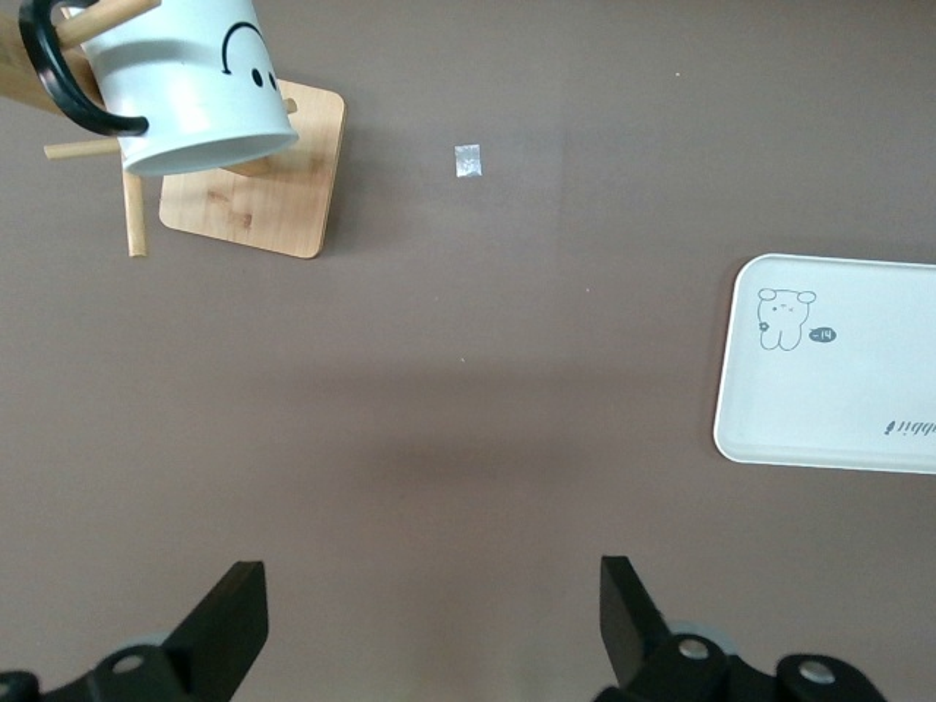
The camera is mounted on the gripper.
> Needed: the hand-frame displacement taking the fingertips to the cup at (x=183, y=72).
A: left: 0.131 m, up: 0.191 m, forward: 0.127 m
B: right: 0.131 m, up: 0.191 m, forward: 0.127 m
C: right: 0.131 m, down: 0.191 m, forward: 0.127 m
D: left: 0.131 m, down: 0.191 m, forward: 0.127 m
A
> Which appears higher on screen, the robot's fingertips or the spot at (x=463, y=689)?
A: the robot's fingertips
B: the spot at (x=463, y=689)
A
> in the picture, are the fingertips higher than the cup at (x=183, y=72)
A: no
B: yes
A
